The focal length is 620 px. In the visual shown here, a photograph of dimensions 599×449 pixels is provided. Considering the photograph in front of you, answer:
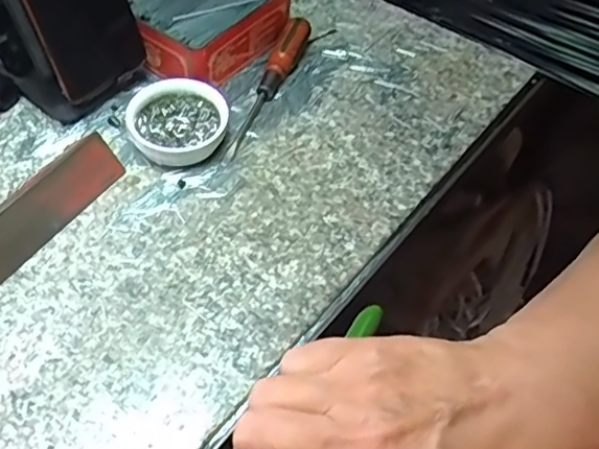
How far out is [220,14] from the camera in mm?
499

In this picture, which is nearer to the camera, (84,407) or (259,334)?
(84,407)

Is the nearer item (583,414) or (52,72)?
(583,414)

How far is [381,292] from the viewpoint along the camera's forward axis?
1.007 meters

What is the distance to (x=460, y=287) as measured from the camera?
101.8cm

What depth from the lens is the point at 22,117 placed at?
466 millimetres

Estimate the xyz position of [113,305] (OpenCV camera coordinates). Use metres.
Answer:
(-0.118, 0.051, 0.376)

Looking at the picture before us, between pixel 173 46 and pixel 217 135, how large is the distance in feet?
0.268

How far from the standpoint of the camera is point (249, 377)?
358mm

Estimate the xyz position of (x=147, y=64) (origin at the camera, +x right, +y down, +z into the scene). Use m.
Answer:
(-0.125, -0.132, 0.500)

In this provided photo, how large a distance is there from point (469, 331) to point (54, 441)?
0.780 m

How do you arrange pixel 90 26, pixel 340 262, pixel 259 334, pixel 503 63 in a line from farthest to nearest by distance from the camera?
1. pixel 503 63
2. pixel 90 26
3. pixel 340 262
4. pixel 259 334

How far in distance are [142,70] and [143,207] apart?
142 millimetres

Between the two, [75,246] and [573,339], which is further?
[75,246]

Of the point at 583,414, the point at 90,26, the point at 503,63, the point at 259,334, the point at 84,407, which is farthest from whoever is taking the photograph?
the point at 503,63

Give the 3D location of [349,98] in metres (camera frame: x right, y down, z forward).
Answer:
(0.037, -0.100, 0.513)

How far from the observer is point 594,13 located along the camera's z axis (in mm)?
578

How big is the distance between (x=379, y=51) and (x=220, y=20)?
14.1cm

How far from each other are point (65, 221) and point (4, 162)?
8.0 cm

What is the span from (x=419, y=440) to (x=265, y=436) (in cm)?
5.4

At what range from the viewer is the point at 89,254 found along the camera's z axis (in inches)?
15.62

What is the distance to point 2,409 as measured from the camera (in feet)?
1.072

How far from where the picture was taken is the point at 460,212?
3.105ft
